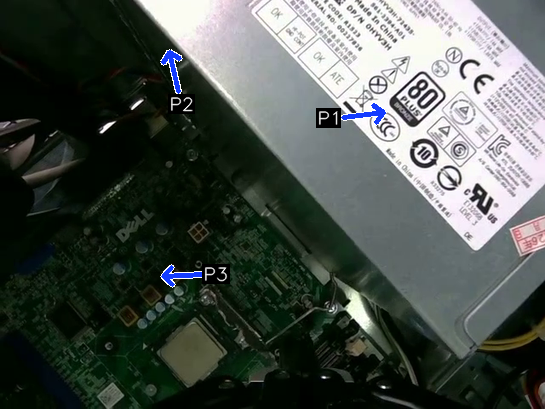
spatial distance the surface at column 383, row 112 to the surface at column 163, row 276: 177 millimeters
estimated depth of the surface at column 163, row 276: 213 millimeters
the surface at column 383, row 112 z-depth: 79 millimeters
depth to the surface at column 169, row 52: 93 millimeters
